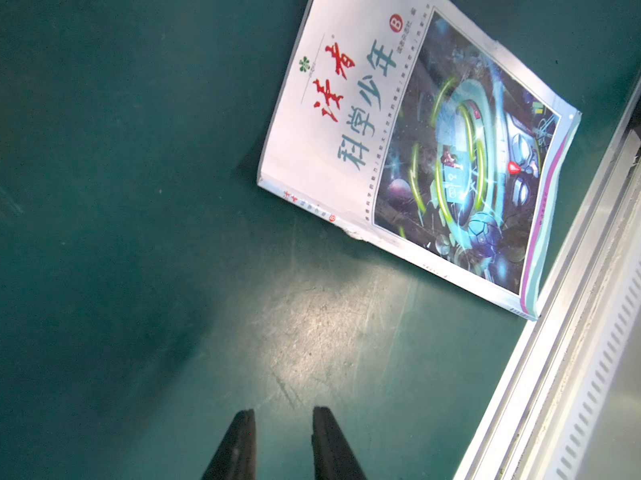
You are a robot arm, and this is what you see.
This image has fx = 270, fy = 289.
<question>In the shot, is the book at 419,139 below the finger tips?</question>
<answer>no</answer>
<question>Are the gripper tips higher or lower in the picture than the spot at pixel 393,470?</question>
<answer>higher</answer>
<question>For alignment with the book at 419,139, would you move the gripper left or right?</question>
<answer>right</answer>
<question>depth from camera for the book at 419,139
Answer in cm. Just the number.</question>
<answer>19.4</answer>
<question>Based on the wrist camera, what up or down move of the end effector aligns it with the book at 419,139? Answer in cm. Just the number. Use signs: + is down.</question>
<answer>-6.6</answer>
